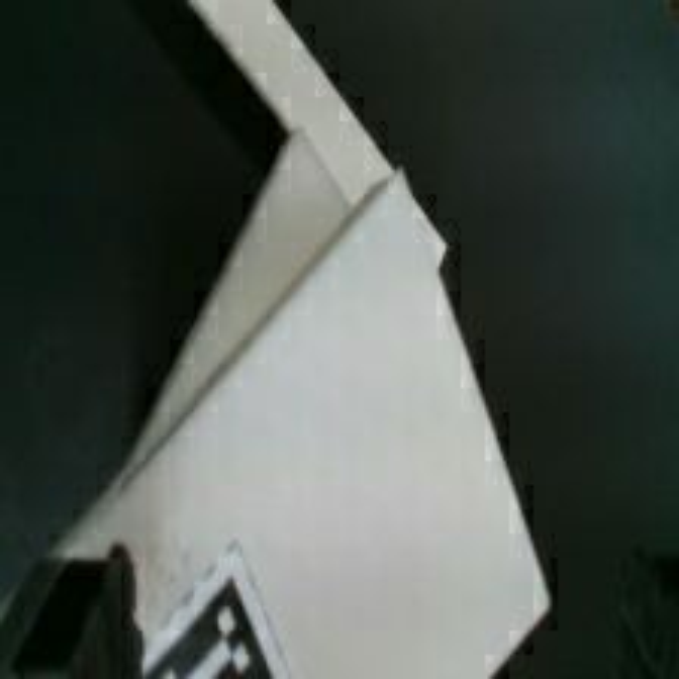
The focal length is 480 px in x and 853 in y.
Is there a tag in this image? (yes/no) yes
